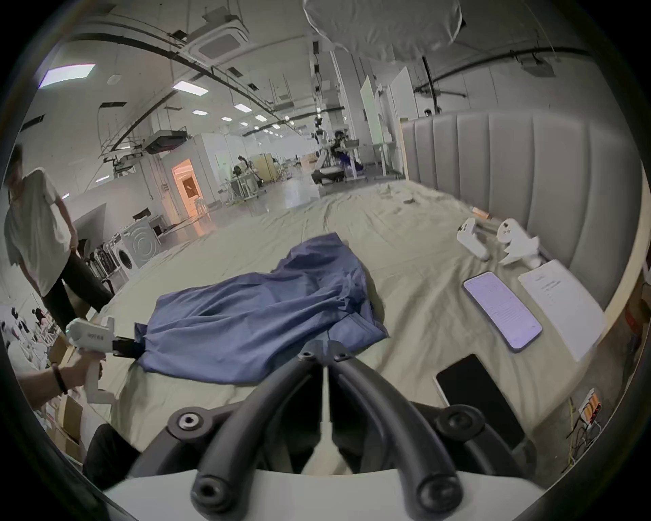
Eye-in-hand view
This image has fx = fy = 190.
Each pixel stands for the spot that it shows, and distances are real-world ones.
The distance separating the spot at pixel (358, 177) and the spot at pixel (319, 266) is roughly 154in.
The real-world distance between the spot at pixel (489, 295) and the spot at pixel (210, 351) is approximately 20in.
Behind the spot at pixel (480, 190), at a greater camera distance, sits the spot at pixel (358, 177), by 133in.
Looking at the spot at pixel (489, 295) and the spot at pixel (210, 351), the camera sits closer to the spot at pixel (489, 295).
